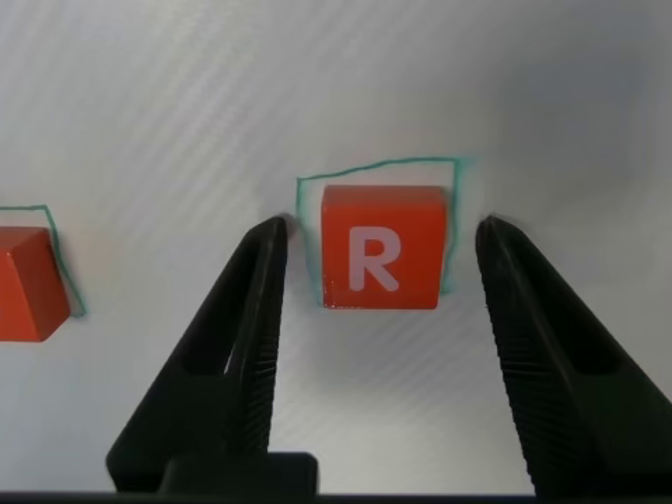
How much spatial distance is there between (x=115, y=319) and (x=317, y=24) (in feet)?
0.340

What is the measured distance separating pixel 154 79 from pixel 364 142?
5.3cm

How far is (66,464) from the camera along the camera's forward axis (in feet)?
0.555

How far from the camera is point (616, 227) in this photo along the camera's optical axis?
121 millimetres

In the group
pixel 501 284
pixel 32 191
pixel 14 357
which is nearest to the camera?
pixel 501 284

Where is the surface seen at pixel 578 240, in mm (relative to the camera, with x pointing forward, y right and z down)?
(123, 67, -3)

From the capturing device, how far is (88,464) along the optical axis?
16.9cm

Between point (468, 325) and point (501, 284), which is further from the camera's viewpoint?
point (468, 325)

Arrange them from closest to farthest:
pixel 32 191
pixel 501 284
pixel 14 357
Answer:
pixel 501 284
pixel 32 191
pixel 14 357

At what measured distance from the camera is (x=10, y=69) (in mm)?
109

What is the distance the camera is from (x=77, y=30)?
0.343ft

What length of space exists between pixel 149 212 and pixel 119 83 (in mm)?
33

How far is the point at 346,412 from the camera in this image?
0.153 meters

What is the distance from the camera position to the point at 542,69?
0.104 m

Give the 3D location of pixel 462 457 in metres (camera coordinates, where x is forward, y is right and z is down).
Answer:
(0.160, 0.045, 0.073)

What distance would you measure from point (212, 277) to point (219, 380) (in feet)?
0.202

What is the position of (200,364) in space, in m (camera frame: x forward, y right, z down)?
(0.081, -0.024, 0.020)

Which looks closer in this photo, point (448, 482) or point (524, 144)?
point (524, 144)

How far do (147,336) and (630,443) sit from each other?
0.420 ft

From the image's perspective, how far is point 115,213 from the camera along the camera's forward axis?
0.408ft

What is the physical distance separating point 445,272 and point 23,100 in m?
0.119

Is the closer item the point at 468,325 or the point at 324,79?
the point at 324,79

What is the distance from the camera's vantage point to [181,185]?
0.120 m
